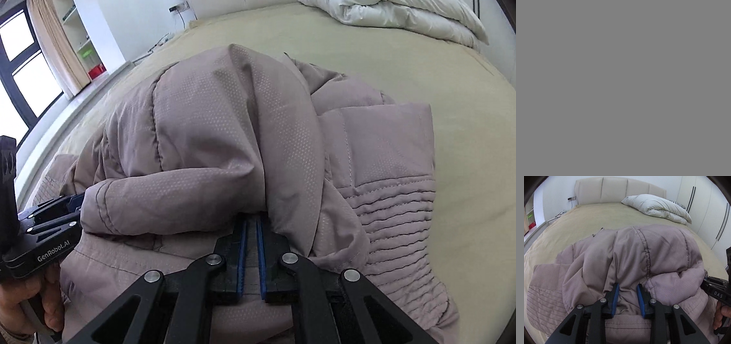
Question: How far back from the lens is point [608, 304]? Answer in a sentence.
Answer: I'd estimate 2.8 inches.

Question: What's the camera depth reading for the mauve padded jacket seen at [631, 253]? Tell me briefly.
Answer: Estimated at 4.1 inches.

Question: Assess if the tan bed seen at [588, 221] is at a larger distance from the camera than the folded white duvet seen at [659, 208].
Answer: no

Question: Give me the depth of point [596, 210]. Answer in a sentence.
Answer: I'd say 24.2 inches.

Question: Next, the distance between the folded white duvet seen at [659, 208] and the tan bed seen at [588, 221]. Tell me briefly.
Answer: 26.2 inches

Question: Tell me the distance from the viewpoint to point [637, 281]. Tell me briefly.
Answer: Depth: 4.4 inches.

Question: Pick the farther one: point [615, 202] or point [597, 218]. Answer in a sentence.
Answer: Point [615, 202] is further away.

